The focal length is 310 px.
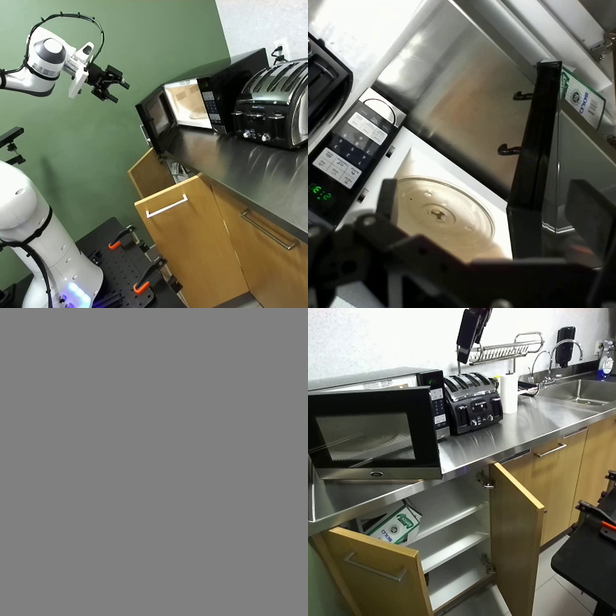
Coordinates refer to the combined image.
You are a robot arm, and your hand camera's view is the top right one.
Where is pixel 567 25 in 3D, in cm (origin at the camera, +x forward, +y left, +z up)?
(110.0, -34.7, 42.7)

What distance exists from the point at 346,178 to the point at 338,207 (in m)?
0.05

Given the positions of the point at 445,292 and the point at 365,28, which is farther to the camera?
the point at 365,28

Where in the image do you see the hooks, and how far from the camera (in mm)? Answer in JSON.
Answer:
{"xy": [509, 150], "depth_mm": 340}

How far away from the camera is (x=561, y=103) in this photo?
49.5 cm

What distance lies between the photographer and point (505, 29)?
2.353 feet

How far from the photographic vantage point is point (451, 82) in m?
0.53

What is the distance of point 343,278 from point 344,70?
49.8 cm

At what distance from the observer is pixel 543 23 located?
0.93 m

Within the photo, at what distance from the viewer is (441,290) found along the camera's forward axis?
0.251 ft

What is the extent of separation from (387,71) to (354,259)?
1.585ft

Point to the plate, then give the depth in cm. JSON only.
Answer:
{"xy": [440, 216], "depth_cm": 68.3}

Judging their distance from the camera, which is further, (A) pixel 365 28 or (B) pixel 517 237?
(A) pixel 365 28

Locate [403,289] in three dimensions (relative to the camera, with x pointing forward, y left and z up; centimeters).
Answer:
(9.7, 1.9, -4.3)

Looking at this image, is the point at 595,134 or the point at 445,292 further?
the point at 595,134

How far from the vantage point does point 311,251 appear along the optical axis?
0.303 feet

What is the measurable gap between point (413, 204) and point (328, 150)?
26.8 cm

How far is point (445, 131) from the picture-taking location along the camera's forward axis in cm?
59.9

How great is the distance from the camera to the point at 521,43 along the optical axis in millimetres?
731
